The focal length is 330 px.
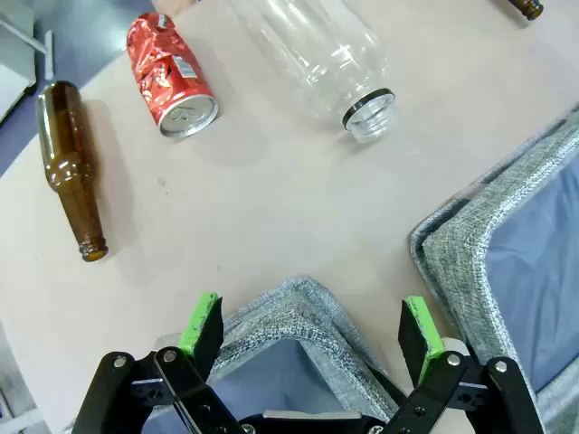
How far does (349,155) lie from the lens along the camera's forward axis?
251mm

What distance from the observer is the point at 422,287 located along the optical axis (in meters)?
0.234

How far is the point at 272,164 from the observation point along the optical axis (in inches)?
10.27

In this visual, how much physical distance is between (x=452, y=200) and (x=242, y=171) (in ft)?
0.557

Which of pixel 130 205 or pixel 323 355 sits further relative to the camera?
pixel 130 205

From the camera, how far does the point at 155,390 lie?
8.9 centimetres

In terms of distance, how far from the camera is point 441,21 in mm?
247

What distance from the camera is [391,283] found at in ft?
0.779

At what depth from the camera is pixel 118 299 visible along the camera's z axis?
0.274 meters

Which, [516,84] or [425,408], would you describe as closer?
[425,408]

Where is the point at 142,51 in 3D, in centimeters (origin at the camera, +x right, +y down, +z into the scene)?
(-12.9, -15.0, 24.1)

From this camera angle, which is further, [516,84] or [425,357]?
[516,84]

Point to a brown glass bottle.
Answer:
(66,166)

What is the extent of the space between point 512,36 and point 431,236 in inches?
9.31

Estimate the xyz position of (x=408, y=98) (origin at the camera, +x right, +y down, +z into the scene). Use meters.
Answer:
(0.099, -0.103, 0.247)

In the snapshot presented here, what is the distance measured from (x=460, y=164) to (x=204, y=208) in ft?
0.701

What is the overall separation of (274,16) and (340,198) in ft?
0.622

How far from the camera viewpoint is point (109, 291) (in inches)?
10.91
